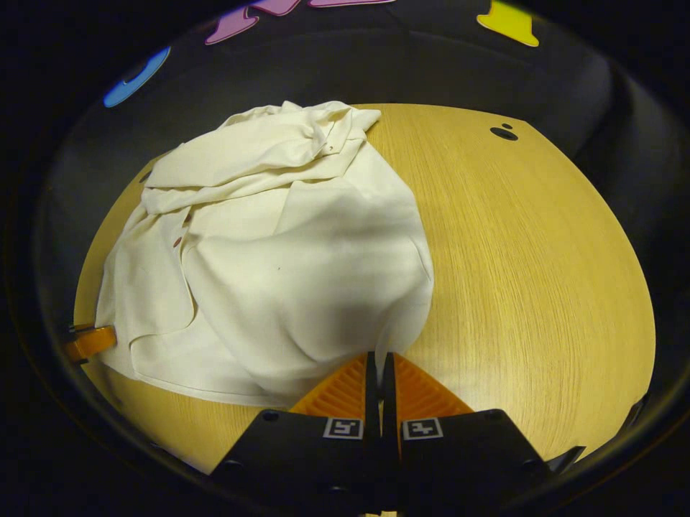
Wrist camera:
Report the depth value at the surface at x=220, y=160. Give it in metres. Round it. Somewhere near 0.26 m.
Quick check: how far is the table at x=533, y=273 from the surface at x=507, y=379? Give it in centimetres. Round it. They're about 11 cm apart.
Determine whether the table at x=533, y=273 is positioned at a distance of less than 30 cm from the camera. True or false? True
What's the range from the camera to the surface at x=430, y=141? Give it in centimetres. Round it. Its depth is about 29 cm.
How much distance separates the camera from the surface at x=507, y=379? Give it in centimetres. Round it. Around 12 cm.
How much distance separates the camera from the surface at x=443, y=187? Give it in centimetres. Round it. The camera is 23 cm from the surface at x=443, y=187.
